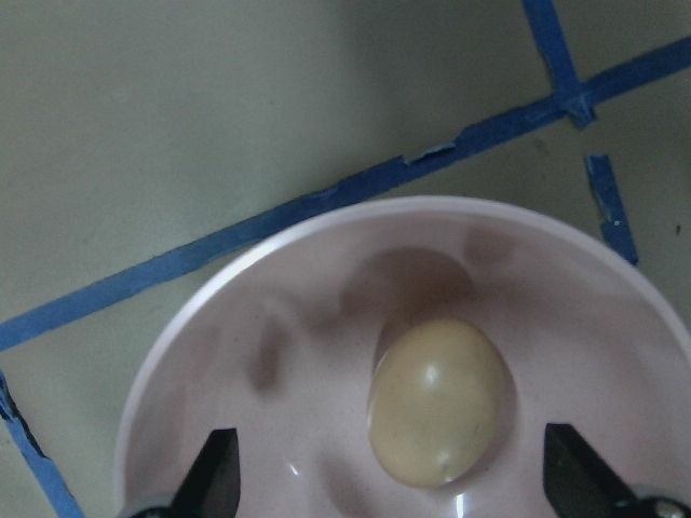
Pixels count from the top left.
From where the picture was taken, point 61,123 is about one hundred seventy-one millimetres away.
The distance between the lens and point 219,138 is one hundred seventy-three millimetres.
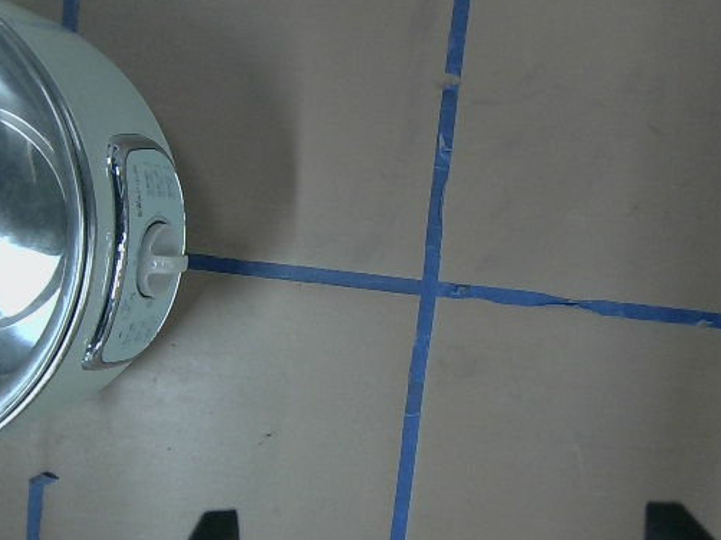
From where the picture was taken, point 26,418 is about three hundred seventeen millimetres away.
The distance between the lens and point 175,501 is four hundred forty-nine millimetres.
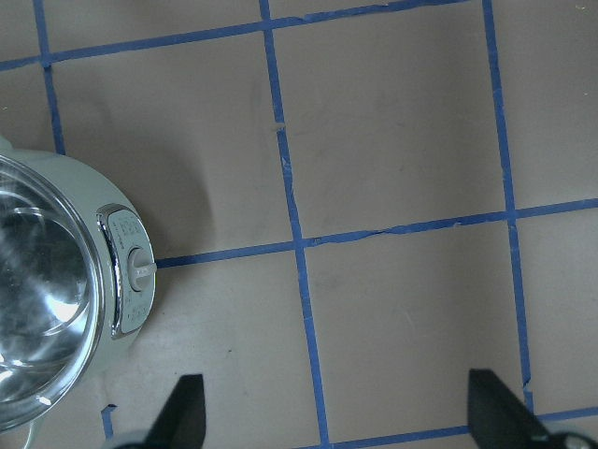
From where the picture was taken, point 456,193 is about four hundred seventy-two millimetres away.
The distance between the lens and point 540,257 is four hundred seventy-eight millimetres.
